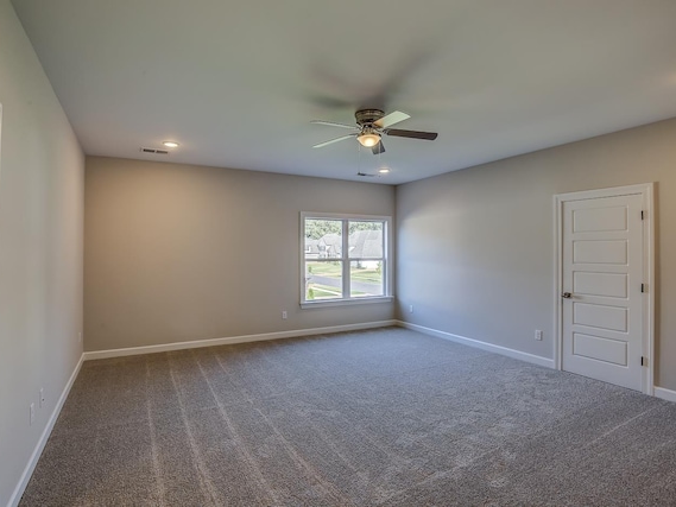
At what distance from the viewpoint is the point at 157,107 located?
3.32 m

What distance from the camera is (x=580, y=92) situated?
3.10 metres

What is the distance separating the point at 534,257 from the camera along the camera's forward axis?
4970mm

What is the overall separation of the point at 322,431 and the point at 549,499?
61.2 inches

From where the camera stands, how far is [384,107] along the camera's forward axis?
336 cm

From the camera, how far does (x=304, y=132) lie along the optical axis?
403 cm

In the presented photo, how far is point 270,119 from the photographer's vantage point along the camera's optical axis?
365cm

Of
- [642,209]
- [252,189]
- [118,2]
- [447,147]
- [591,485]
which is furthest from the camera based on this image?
[252,189]

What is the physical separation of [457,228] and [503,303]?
1.34 metres

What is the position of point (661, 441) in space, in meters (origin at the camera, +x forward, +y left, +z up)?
(2.94, -2.43, -1.41)

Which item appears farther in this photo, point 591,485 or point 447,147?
point 447,147

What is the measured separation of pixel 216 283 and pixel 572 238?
15.5 feet

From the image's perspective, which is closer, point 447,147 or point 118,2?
point 118,2

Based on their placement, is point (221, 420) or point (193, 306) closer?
point (221, 420)

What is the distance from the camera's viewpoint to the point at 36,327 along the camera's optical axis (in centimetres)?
251

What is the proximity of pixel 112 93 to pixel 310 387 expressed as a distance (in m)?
3.25

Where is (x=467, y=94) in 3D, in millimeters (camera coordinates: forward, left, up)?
(3131, -1049, 1294)

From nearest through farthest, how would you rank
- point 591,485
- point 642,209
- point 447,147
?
point 591,485 → point 642,209 → point 447,147

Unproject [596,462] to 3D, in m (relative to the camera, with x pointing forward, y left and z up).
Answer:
(2.63, -1.75, -1.41)

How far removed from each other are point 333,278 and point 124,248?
3.31m

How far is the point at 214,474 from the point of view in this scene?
2414mm

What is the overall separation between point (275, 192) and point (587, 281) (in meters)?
4.39

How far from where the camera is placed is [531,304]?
16.4 feet
